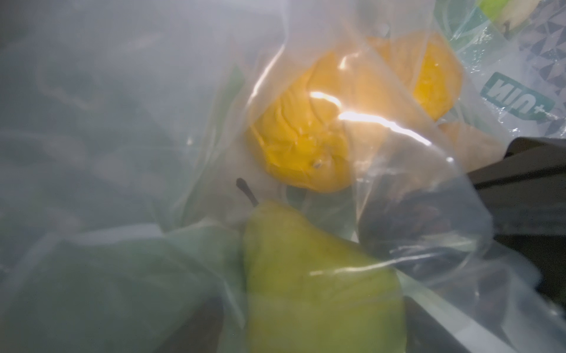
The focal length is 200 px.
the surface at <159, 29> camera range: 110 millimeters
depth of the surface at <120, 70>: 100 millimeters
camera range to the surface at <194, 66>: 113 millimeters
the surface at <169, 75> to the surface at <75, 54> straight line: 37 millimeters
